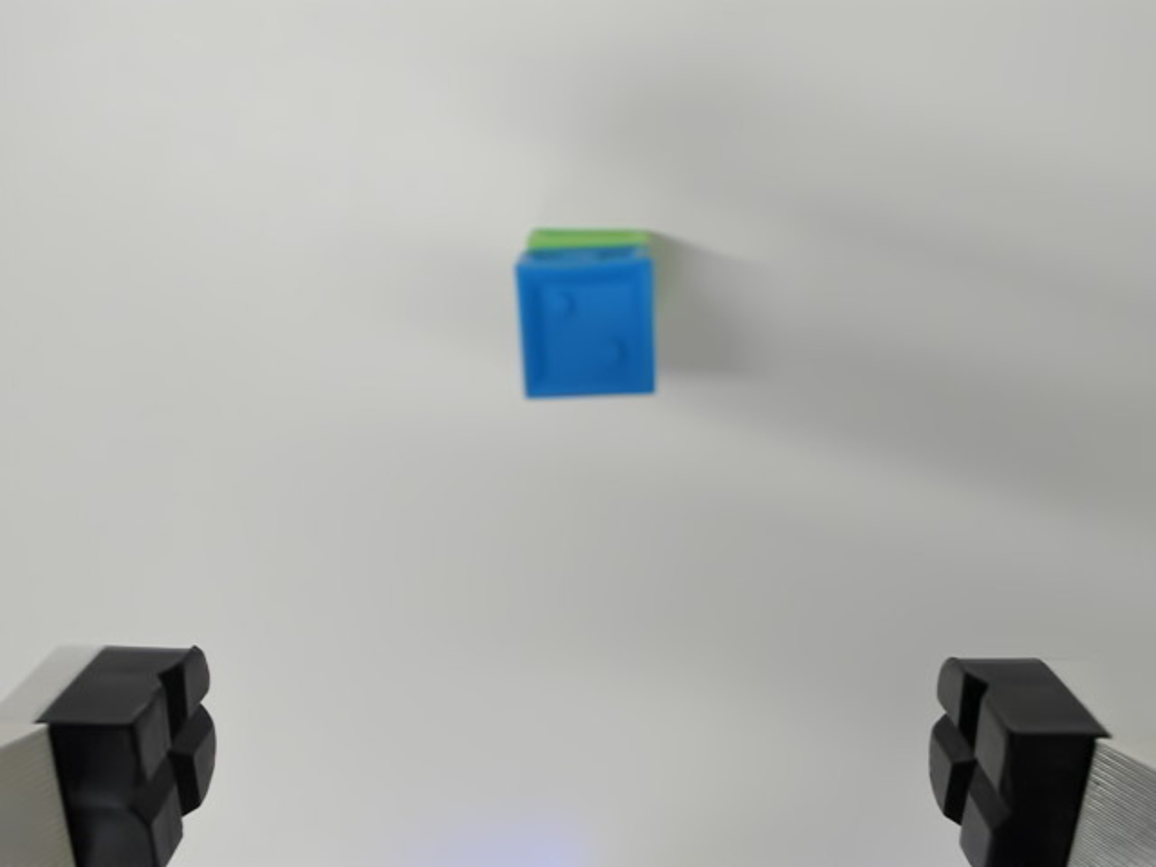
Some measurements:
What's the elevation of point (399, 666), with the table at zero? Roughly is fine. about 0.00 m
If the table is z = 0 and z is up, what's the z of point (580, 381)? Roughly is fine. about 0.11 m
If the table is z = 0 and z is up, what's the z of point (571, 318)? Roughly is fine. about 0.11 m
